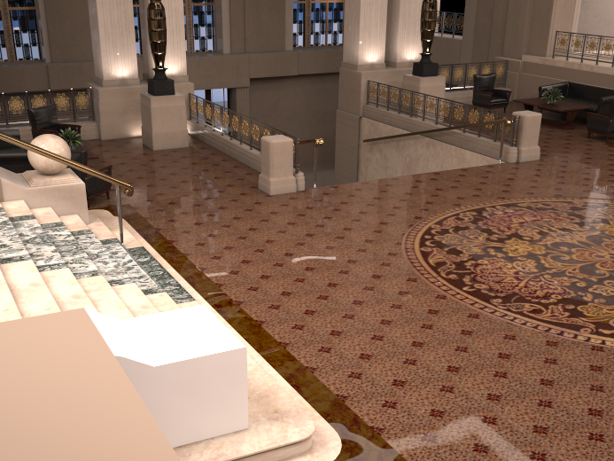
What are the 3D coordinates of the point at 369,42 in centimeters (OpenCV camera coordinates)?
(140, -416, 1815)

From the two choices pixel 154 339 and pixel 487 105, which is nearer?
pixel 154 339

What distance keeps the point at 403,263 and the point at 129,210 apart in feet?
13.7

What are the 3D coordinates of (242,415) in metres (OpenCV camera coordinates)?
(-0.46, 1.32, 5.50)

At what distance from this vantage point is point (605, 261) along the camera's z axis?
30.9 ft

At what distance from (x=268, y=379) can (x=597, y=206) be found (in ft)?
23.6

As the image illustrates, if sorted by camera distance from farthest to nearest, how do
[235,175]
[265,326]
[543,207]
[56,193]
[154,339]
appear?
[235,175]
[543,207]
[56,193]
[265,326]
[154,339]

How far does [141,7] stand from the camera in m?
16.1

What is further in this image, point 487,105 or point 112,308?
point 487,105

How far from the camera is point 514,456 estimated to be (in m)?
5.53

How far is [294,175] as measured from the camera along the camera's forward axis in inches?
480

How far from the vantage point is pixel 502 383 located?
6542mm

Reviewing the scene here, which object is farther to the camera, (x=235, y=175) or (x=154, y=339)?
(x=235, y=175)

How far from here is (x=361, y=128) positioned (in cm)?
1830

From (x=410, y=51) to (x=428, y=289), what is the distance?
11.3 m

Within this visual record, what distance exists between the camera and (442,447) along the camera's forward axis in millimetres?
5618

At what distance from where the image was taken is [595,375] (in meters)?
6.70

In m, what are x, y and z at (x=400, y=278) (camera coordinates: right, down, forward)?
(1.05, 0.55, 8.78)

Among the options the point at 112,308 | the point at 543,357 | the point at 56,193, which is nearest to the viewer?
the point at 112,308

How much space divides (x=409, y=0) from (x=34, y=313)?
14.5 metres

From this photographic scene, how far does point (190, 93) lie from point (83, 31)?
281 inches

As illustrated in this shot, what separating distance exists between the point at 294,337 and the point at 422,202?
491cm

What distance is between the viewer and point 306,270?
29.5 ft
